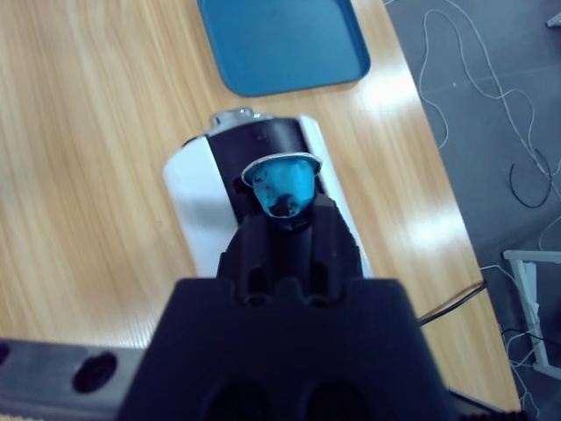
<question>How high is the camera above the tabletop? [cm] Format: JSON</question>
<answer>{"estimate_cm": 33.9}</answer>
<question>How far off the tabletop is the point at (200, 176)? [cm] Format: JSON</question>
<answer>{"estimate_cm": 21.0}</answer>
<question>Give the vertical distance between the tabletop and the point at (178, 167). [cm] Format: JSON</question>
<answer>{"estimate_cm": 20.3}</answer>
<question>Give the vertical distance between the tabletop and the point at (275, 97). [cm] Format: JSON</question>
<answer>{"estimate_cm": 0.0}</answer>
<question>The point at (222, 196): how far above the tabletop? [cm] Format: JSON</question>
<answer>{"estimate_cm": 21.5}</answer>
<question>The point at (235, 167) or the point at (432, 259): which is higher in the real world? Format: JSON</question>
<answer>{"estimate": "point at (235, 167)"}</answer>
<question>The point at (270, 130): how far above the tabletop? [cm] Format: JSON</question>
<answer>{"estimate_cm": 22.0}</answer>
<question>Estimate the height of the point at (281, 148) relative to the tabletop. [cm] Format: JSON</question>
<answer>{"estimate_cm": 22.0}</answer>
